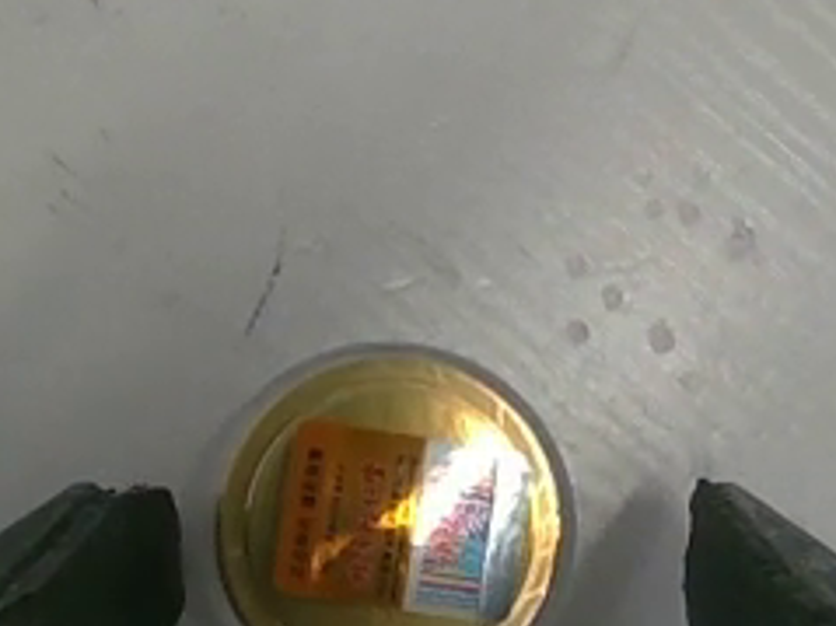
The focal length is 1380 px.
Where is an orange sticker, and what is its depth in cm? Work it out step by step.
Location: (351, 480)
Edge pixels: (335, 598), (360, 428)
Size in pixels = √((360 - 335)² + (598 - 428)²) = 172 px
True size ≈ 1.7 cm
Distance from the camera = focal length · true size / size in pixels = 1380 · 1.7 / 172 = 13.6 cm
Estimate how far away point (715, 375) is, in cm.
15.9
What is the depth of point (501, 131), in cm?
16.0
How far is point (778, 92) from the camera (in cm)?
16.3
